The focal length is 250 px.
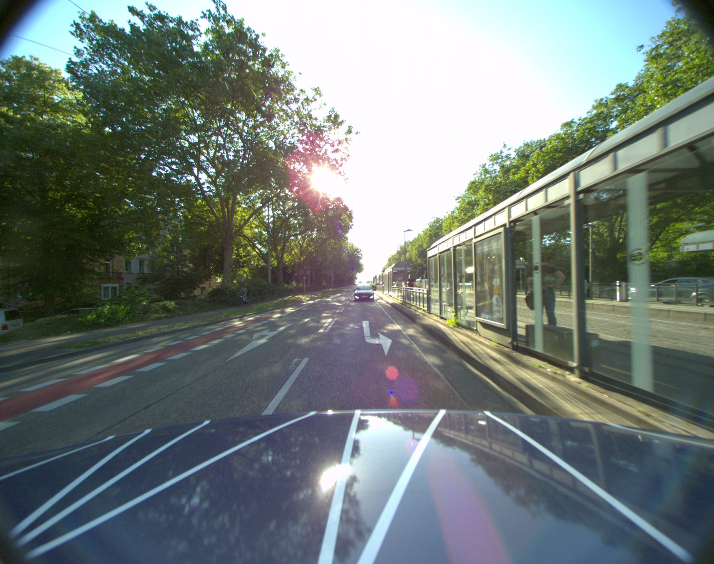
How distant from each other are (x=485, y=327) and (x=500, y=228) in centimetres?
200

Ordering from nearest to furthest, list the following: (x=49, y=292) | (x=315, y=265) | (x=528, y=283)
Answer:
(x=528, y=283), (x=49, y=292), (x=315, y=265)

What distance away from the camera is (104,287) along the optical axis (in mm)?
33141

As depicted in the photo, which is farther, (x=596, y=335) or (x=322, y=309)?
(x=322, y=309)

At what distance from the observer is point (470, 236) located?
19.7 feet

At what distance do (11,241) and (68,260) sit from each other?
14.5 ft

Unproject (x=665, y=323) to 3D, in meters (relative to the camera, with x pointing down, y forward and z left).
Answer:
(1.39, 9.07, -11.13)

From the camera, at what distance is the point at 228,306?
17.9 metres

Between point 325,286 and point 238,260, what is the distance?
94.7 ft

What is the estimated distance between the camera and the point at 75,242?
15.4 meters

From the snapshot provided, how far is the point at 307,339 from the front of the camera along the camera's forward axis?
25.8ft

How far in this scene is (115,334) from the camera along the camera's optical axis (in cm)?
934

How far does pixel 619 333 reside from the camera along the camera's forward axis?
7511 mm

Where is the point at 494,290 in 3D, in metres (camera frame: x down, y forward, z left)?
(0.12, 4.87, -2.65)

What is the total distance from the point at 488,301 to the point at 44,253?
25234 millimetres

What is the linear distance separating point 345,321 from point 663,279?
30260 mm

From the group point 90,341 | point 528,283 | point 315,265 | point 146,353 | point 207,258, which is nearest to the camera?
point 528,283

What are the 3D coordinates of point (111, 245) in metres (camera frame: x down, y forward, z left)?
(-3.12, 19.76, 19.45)

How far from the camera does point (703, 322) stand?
27.3ft

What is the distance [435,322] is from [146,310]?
13.7m

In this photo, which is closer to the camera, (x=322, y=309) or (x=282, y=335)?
(x=282, y=335)

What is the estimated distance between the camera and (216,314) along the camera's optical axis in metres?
15.1

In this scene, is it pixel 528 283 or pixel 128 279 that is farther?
pixel 128 279
